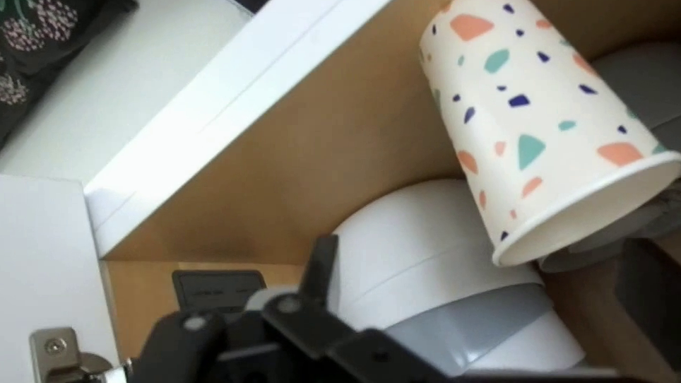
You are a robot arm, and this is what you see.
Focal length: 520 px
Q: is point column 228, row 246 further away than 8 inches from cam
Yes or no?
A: yes
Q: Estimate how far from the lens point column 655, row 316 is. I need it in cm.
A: 13.1
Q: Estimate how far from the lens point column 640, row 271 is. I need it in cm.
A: 14.0
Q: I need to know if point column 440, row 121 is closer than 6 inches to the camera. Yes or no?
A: no
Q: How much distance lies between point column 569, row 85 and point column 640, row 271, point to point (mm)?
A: 91
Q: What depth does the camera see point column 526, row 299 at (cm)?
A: 36.2
